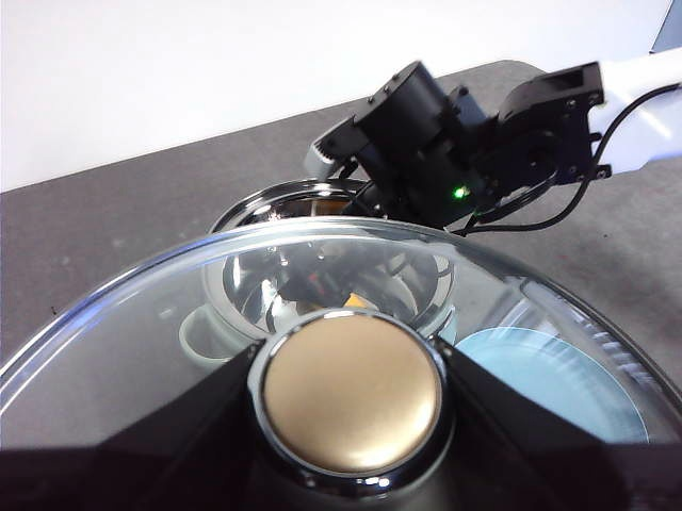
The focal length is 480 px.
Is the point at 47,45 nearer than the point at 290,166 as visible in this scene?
Yes

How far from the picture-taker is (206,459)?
87 millimetres

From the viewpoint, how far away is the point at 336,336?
0.347 ft

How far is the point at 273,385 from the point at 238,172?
0.727 m

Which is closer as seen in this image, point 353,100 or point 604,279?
point 604,279

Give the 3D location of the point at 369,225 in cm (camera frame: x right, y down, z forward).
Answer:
(0.9, -1.3, 20.7)

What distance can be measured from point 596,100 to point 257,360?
0.944 feet

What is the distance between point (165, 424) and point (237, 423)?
19mm

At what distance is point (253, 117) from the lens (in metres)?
0.889

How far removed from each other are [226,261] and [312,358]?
0.355 feet

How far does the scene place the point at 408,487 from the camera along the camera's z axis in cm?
8.7

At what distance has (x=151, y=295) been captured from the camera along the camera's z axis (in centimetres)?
18.5

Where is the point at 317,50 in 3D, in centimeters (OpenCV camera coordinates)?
(-5.7, -37.2, 87.6)

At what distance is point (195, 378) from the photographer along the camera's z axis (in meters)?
0.198

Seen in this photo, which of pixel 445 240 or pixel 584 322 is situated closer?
pixel 584 322

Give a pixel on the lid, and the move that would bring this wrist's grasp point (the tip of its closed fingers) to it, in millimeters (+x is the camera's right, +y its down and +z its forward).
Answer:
[352,394], offset (1, 0, -37)

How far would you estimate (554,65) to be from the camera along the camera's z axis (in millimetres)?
1273

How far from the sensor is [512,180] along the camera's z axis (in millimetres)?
351
